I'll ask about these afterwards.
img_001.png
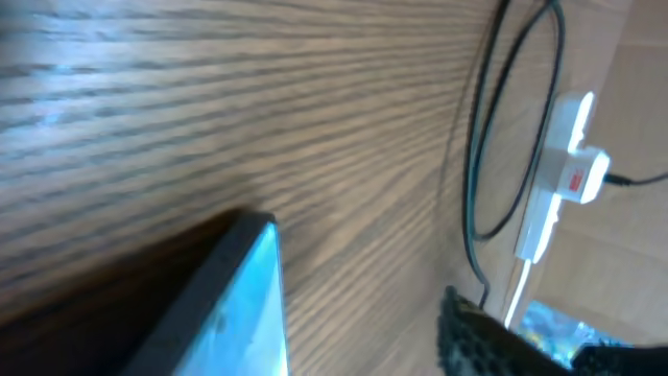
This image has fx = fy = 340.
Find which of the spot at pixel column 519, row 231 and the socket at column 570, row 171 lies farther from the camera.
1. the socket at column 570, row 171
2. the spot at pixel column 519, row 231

2. the spot at pixel column 519, row 231

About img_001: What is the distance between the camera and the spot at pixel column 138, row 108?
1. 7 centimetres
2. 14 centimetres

1. 7 centimetres

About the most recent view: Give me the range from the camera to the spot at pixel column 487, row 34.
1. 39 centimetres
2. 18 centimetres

2. 18 centimetres

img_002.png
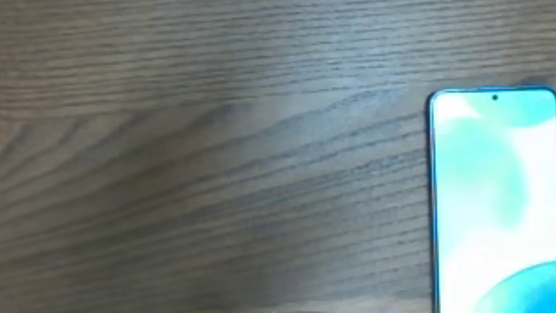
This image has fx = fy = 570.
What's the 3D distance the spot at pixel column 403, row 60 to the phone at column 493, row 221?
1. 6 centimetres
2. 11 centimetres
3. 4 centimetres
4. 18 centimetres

2. 11 centimetres

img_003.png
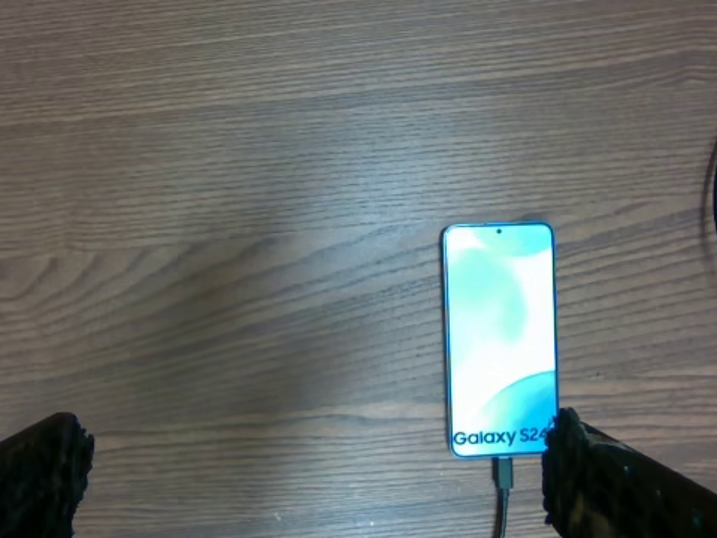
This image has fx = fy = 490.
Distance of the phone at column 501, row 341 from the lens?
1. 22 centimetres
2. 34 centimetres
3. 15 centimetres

2. 34 centimetres

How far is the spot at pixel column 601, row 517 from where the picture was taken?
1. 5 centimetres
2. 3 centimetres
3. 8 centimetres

3. 8 centimetres

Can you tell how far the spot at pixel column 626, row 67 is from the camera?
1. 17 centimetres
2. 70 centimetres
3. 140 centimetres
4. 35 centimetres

4. 35 centimetres

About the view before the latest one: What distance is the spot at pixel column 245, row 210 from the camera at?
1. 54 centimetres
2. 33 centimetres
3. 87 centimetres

2. 33 centimetres

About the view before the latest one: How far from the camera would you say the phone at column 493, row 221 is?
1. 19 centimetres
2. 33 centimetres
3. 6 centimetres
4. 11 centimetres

2. 33 centimetres

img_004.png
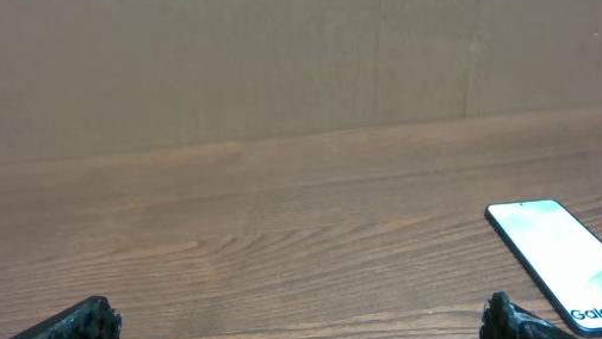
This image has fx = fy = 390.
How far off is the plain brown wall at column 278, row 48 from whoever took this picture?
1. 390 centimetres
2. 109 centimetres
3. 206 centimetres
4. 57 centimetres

4. 57 centimetres

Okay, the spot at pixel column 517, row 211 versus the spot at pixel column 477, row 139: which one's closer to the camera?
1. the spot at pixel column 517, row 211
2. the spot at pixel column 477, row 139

1. the spot at pixel column 517, row 211

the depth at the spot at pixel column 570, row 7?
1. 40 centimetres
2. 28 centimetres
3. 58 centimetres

3. 58 centimetres

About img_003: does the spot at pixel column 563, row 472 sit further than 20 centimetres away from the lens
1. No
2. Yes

1. No

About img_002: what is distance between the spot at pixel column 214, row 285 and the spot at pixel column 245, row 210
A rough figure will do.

5 centimetres.

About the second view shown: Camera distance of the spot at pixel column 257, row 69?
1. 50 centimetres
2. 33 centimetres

2. 33 centimetres

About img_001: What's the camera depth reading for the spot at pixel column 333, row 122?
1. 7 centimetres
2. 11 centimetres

2. 11 centimetres

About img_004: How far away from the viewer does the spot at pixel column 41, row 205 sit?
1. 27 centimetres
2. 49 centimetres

2. 49 centimetres

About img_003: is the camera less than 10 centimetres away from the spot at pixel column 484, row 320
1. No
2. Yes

1. No

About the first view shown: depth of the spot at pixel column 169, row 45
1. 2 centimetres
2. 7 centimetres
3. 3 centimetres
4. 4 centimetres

2. 7 centimetres

